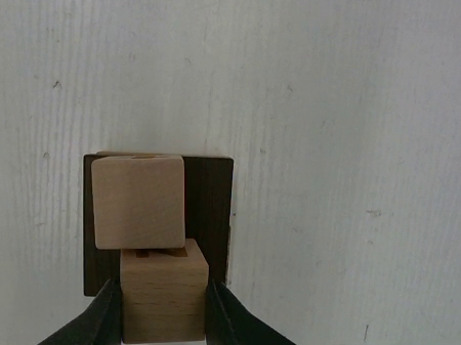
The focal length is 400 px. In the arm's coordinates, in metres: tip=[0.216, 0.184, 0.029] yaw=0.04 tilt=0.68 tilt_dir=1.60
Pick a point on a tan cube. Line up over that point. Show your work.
Tan cube: at (137, 188)
Going straight down, the gripper lands at: (168, 278)
Offset right in the picture: about -0.011 m
Offset up in the picture: about 0.034 m
Picture right, in the arm's axes = (cos(yaw), sin(yaw)) = (cos(0.04), sin(0.04)) = (0.999, 0.040)
Picture up, in the arm's axes = (-sin(yaw), cos(yaw)) = (-0.040, 0.999)
Move = offset right * picture right + offset up * picture up = -0.011 * (0.999, 0.040) + 0.034 * (-0.040, 0.999) = (-0.012, 0.034) m
Target = tip + move = (0.216, 0.184) + (-0.012, 0.034) = (0.204, 0.218) m
Length of the move = sqrt((-0.012)^2 + 0.034^2) = 0.036 m
Lined up to begin with (within 0.02 m)? 0.036 >= 0.02, so no
